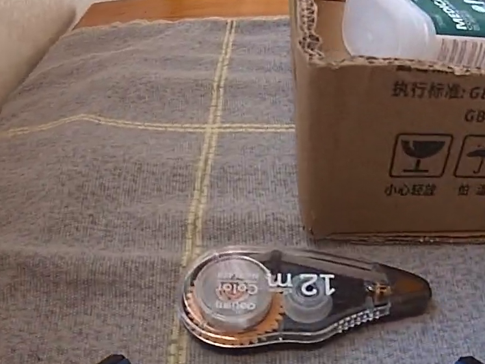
### From the camera's point of view, is the checked cloth at (91, 173) or the correction tape dispenser at (299, 306) farther away?
the checked cloth

### Estimate the physical length of the correction tape dispenser at (299, 306) from the picture. Roughly is fine. Don't use digits.
nine centimetres

